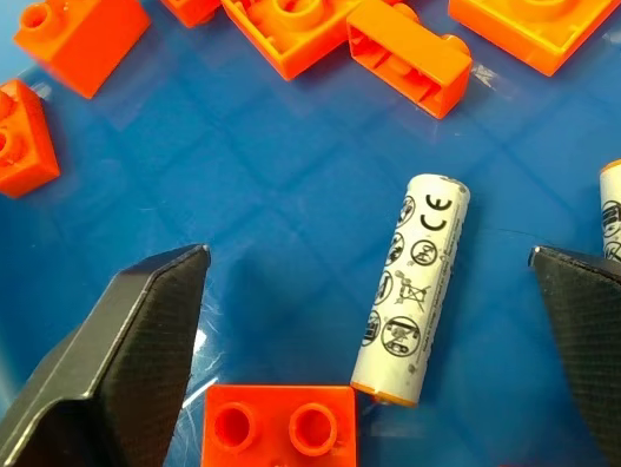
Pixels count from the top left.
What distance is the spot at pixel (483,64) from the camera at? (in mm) 123
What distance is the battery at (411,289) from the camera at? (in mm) 98
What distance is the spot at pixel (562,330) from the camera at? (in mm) 86
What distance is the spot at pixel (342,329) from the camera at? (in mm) 109
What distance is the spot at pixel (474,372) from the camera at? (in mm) 102
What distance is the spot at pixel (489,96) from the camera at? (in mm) 120
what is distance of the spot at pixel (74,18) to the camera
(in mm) 125
